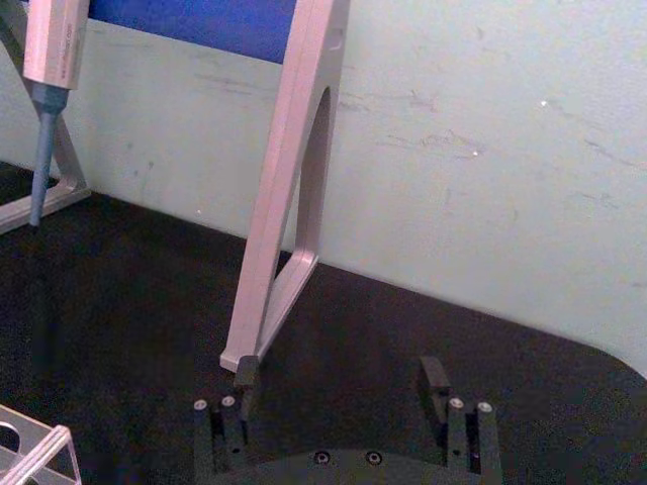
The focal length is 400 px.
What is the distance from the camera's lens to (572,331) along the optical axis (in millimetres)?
401

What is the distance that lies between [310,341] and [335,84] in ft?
0.654

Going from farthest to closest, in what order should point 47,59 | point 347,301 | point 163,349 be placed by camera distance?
point 347,301, point 163,349, point 47,59

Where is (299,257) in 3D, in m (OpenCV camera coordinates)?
(-0.022, 0.014, 0.400)

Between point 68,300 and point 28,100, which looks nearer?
point 68,300

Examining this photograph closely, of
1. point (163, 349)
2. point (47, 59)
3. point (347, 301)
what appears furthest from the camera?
point (347, 301)

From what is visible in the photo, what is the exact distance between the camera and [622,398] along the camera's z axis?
33.8 cm

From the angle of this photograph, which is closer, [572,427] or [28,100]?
[572,427]

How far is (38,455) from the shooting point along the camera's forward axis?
0.483 ft

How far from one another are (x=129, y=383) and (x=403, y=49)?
32.8 cm

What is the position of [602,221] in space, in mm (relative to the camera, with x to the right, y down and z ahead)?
(248, -19, 348)

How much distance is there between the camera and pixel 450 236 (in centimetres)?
38.9

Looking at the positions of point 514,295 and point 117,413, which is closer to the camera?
point 117,413

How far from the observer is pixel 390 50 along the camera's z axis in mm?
330

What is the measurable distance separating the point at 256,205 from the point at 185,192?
0.758 feet

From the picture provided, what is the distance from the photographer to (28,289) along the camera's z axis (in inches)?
12.65

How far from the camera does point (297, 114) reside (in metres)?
0.234

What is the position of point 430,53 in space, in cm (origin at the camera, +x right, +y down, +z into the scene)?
(8.9, -15.6, 32.4)

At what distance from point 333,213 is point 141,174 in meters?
0.231

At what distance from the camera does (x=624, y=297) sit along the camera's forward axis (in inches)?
14.70

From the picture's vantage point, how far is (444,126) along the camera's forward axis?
1.136 ft

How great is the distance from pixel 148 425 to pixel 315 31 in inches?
9.97

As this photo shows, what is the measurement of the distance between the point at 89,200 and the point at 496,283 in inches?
17.98
